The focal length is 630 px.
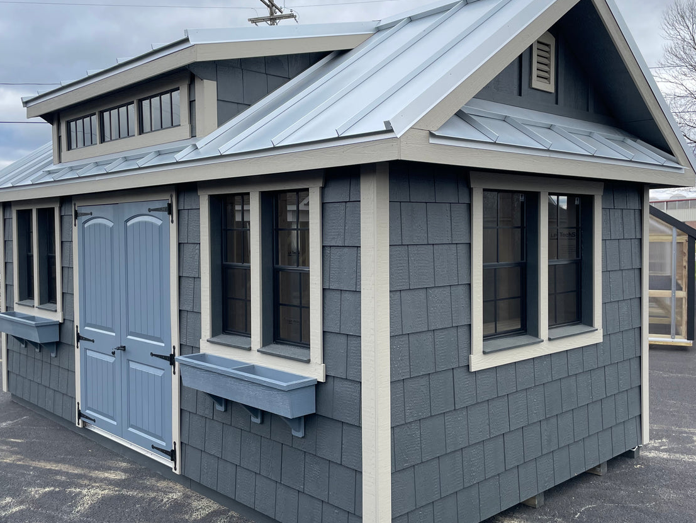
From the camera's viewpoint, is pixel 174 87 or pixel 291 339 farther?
pixel 174 87

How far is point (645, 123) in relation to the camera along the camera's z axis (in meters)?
5.05

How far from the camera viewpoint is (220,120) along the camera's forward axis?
4.64 m

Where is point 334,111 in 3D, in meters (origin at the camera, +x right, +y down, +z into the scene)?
(-0.08, -0.90, 3.76)

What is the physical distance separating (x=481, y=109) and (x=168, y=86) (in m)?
2.55

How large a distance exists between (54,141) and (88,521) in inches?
164

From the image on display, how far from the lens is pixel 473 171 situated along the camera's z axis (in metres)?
3.82

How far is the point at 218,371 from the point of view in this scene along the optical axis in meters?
3.92

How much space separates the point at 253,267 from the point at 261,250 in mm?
128

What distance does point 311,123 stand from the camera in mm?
3711

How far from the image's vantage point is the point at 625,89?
16.0 feet

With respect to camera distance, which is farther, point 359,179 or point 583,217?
point 583,217

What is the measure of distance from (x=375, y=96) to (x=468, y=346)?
1.61 meters

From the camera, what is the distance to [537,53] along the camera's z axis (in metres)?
4.59

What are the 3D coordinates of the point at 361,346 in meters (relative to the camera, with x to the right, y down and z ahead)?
(0.07, 0.46, 3.44)

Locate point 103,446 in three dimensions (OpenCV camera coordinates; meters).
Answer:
(-2.30, 1.74, 5.86)

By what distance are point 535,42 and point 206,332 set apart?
3157 mm

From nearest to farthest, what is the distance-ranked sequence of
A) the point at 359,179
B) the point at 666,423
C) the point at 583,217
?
the point at 359,179 → the point at 583,217 → the point at 666,423

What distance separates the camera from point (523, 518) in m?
4.33

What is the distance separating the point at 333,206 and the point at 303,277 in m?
0.63

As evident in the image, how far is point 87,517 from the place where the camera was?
172 inches

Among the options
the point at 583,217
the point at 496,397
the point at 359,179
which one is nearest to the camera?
the point at 359,179

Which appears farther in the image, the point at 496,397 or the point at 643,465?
the point at 643,465
